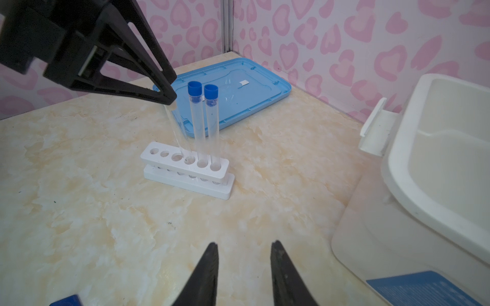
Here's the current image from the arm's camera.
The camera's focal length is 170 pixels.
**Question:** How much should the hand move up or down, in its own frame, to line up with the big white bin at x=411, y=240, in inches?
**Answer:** Down by 1.1 inches.

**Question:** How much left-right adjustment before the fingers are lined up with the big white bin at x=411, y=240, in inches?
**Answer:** Right by 5.2 inches.

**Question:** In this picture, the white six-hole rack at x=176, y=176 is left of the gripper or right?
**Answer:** Left.

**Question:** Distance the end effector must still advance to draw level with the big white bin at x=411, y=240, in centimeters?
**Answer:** ~2.7 centimeters.

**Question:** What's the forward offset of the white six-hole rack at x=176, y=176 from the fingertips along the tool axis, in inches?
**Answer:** ~7.2 inches.

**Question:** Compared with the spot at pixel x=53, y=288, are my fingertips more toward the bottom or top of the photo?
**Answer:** Top.

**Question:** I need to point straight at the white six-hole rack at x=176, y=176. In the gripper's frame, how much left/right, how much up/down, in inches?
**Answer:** Left by 4.4 inches, then down by 3.1 inches.

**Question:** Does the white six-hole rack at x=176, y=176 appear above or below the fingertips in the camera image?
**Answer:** Above.

